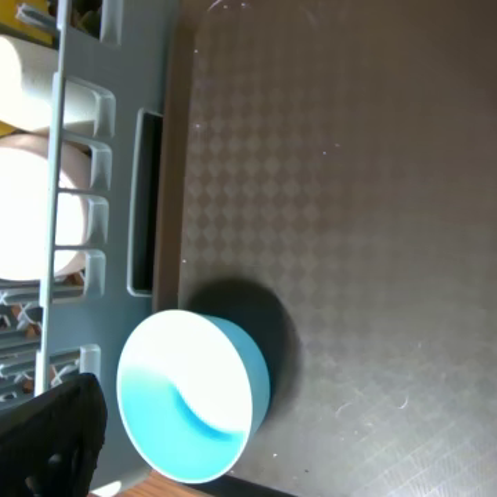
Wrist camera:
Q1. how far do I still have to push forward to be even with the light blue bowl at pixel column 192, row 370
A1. ~8.5 inches

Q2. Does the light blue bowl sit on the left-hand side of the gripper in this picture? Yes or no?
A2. yes

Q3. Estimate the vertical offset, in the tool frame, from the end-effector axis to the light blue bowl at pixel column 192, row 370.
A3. down 6.8 inches

